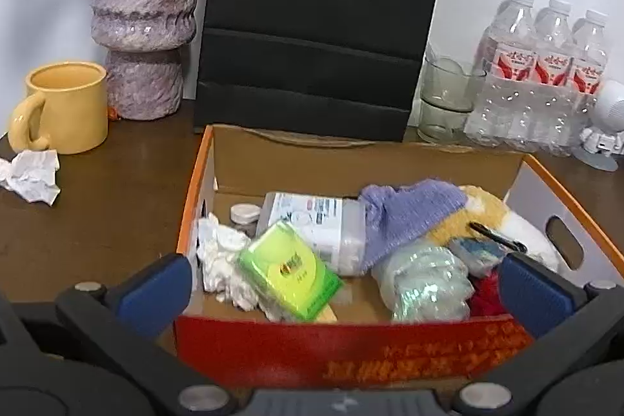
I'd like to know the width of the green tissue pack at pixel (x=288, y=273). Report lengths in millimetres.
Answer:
Around 65mm.
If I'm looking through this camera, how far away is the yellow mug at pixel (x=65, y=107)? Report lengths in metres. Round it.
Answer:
Around 0.44m.
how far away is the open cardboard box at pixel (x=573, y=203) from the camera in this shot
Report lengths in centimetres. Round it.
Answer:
Around 41cm.
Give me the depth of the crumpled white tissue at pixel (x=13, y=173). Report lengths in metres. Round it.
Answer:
Around 0.39m.
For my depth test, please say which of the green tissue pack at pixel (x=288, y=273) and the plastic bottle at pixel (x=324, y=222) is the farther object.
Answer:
The plastic bottle.
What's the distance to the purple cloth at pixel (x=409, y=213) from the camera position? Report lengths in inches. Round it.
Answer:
Around 15in.
